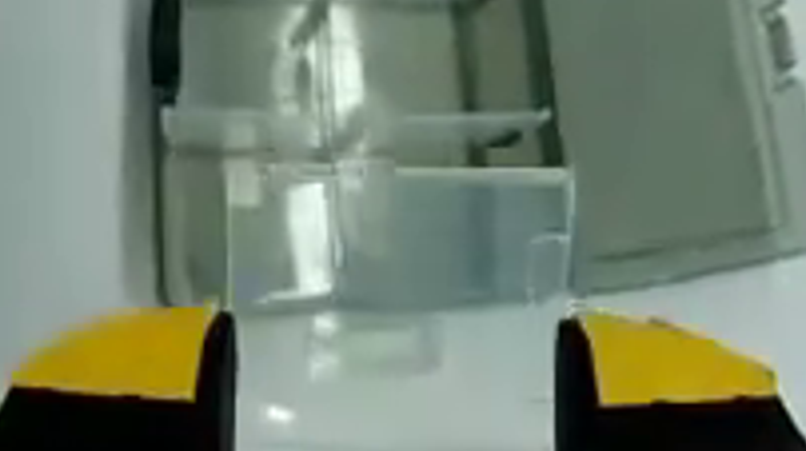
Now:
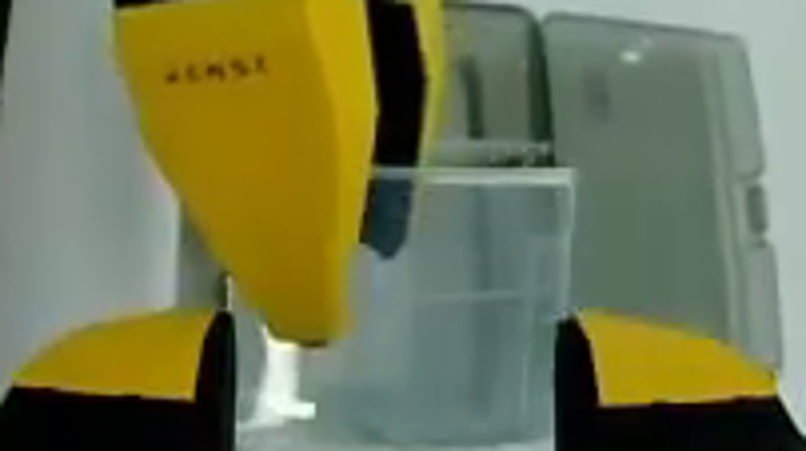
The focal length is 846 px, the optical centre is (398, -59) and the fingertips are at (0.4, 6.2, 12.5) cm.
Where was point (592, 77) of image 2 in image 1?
out of view
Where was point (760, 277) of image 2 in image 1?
[791, 122]
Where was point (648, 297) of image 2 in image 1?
[660, 151]
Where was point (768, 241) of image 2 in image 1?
[796, 80]
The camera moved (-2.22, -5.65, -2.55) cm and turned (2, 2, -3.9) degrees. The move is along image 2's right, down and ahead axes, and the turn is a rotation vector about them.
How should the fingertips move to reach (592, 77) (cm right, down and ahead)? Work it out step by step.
Match in image 1: out of view, so can't triangulate
Depth by eye ≈ 33.5 cm
Right of the camera ≈ 7.9 cm
Down from the camera ≈ 5.5 cm
From the fingertips = (right, down, depth) - fingertips = (7.9, 5.5, 33.5) - (0.4, 6.2, 12.5) = (7.5, -0.7, 21.0) cm
Between the fingers? no
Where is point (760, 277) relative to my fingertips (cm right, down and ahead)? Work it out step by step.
Match in image 1: (791, 122)
Lens distortion: too large to triangulate
Depth by eye ≈ 32.0 cm
Right of the camera ≈ 15.6 cm
Down from the camera ≈ 14.4 cm
From the fingertips = (right, down, depth) - fingertips = (15.6, 14.4, 32.0) - (0.4, 6.2, 12.5) = (15.2, 8.2, 19.5) cm
Between the fingers? no
